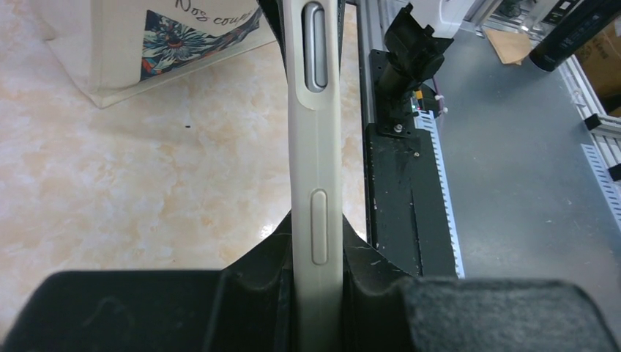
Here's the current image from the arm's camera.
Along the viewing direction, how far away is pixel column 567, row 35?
Approximately 67.4 cm.

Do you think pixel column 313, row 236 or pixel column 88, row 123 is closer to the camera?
Pixel column 313, row 236.

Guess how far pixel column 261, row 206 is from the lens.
Approximately 41.1 cm.

